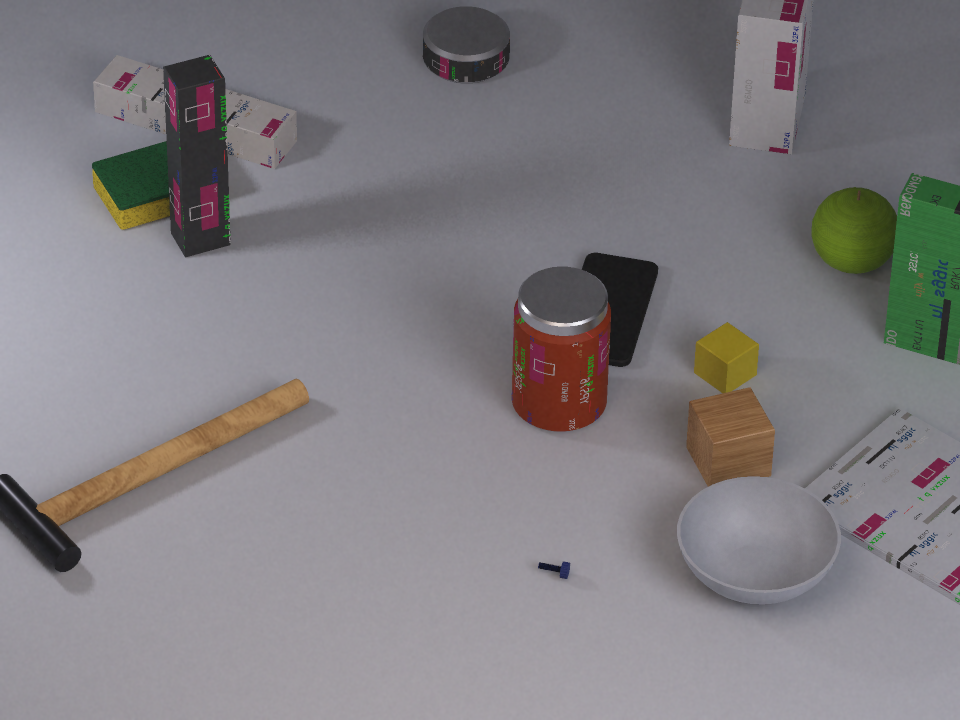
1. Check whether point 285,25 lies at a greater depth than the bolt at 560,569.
Yes.
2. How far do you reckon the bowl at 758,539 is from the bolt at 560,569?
Approximately 0.18m.
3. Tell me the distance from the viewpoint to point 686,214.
Approximately 3.97m.
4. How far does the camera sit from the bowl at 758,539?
Approximately 3.65m.
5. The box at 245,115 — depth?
Approximately 4.01m.
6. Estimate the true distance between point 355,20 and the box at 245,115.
Approximately 0.22m.
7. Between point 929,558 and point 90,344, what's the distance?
Approximately 0.79m.
